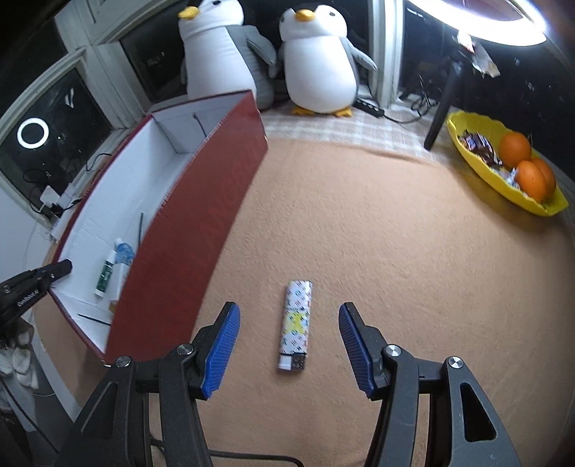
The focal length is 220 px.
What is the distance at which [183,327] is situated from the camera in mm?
185

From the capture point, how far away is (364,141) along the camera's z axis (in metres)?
0.29

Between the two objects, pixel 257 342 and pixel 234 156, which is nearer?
pixel 257 342

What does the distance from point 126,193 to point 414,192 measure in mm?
405

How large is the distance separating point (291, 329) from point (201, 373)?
12.5 centimetres

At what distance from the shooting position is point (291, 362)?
17.0 cm

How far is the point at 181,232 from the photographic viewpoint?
169mm

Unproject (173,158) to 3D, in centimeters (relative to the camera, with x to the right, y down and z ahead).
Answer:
(-20.8, -16.5, 33.9)

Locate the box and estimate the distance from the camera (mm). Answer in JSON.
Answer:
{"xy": [201, 216], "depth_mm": 192}

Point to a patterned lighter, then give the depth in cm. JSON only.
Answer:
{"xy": [297, 320], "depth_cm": 18.6}

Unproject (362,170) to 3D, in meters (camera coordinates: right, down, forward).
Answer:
(0.096, -0.103, 0.263)

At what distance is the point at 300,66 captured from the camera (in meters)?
0.26

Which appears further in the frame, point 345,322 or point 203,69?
point 203,69

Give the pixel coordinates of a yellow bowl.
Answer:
(478,169)

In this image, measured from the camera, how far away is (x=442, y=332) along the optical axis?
0.17 metres

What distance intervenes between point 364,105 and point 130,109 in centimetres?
67.0

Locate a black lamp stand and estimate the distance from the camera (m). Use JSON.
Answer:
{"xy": [442, 108], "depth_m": 0.217}

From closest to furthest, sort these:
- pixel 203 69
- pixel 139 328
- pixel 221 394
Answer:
1. pixel 139 328
2. pixel 221 394
3. pixel 203 69

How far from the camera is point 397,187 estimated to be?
0.24 metres

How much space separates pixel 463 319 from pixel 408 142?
0.27 m

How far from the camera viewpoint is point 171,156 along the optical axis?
33.7cm
